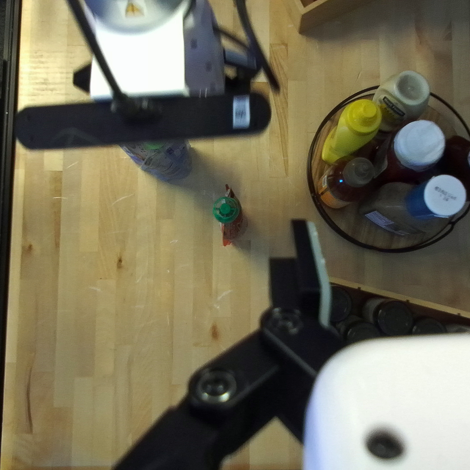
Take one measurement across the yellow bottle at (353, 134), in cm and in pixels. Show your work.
Real size ≈ 4.1 cm
Edge pixels: (337, 124), (366, 142)
Size in the image = sqrt((366 - 337)^2 + (142 - 124)^2) = 34 px
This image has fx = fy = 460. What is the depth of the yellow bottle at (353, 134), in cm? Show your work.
Distance = focal length * real size / size in the image = 460 * 4.1 / 34 = 55.5 cm
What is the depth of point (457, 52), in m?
0.705
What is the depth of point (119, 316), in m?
0.669
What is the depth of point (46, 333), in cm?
66.7
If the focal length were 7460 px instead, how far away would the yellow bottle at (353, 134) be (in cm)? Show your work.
Distance = focal length * real size / size in the image = 7460 * 4.1 / 34 = 899.6 cm
